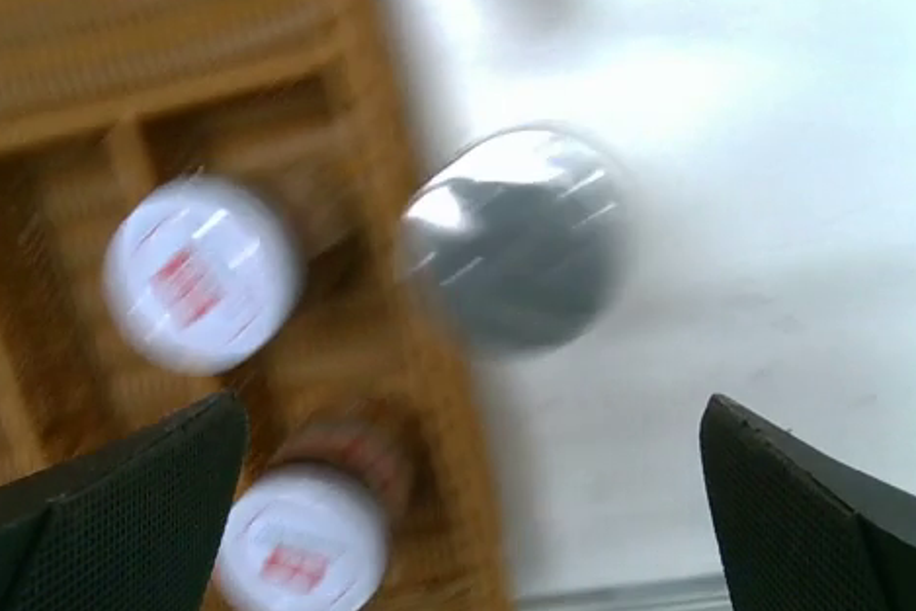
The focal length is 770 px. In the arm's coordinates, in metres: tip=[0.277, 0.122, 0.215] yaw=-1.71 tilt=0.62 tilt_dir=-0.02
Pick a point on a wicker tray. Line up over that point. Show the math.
Wicker tray: at (118, 20)
Going straight down, the gripper lands at: (498, 328)
Error right in the image ≈ -0.179 m
Error up in the image ≈ 0.094 m
Image right, in the arm's axes = (cos(yaw), sin(yaw)) = (cos(-1.71), sin(-1.71)) = (-0.139, -0.990)
Image up, in the arm's axes = (-sin(yaw), cos(yaw)) = (0.990, -0.139)
Move = error right * image right + error up * image up = -0.179 * (-0.139, -0.990) + 0.094 * (0.990, -0.139) = (0.118, 0.164) m
Goal = tip + move = (0.277, 0.122) + (0.118, 0.164) = (0.395, 0.286) m
Length of the move = sqrt(0.118^2 + 0.164^2) = 0.202 m
Lined up already (within 0.02 m)? 0.202 >= 0.02, so no
